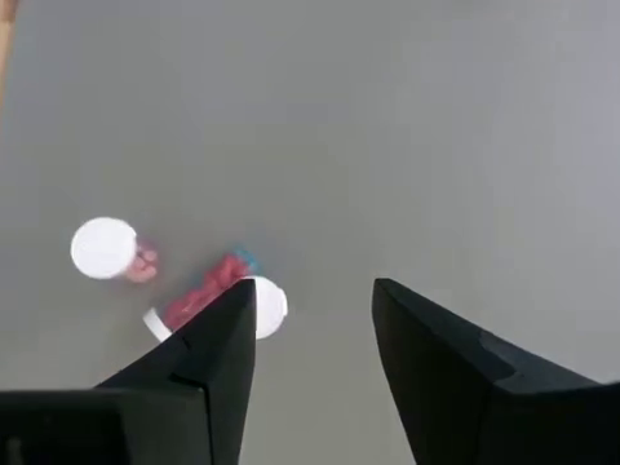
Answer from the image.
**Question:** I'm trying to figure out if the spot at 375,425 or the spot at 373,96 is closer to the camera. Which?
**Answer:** the spot at 375,425

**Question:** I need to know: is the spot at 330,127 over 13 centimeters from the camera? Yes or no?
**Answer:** yes

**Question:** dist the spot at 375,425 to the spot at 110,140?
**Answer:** 22.0 centimeters

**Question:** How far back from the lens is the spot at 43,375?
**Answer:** 21.3 centimeters

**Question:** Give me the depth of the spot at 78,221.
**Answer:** 23.2 centimeters

